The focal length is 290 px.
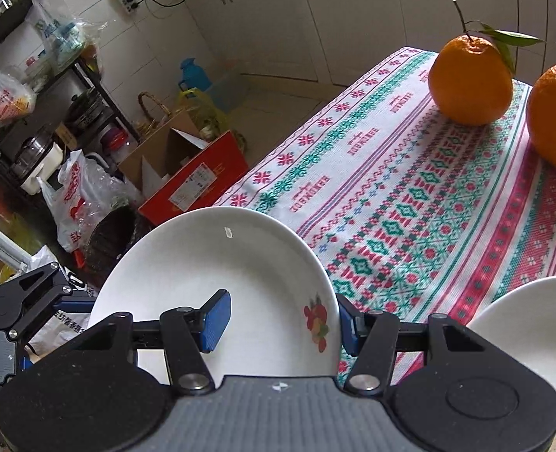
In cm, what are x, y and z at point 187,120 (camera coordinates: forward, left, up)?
(93.1, 31.3, 36.8)

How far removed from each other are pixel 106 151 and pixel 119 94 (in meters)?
0.36

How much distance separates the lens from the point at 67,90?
1.08 metres

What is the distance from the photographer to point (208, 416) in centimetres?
4.6

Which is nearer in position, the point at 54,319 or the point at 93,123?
the point at 54,319

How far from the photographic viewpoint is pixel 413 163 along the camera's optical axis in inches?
8.13

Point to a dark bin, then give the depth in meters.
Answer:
(111, 236), 0.877 meters

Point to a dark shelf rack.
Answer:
(37, 92)

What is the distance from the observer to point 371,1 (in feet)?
2.29

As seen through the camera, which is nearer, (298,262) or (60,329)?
(298,262)

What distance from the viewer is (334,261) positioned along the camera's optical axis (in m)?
0.18

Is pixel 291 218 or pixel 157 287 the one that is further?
pixel 291 218

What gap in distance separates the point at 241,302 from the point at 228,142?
62.2 cm

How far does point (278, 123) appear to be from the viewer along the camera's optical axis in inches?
51.03

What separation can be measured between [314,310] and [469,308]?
93 millimetres

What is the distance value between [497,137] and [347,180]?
148 mm

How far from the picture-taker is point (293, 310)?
5.98 inches

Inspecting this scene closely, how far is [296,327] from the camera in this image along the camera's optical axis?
0.14 m

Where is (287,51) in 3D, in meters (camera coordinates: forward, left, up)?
(1.168, -0.043, 0.806)
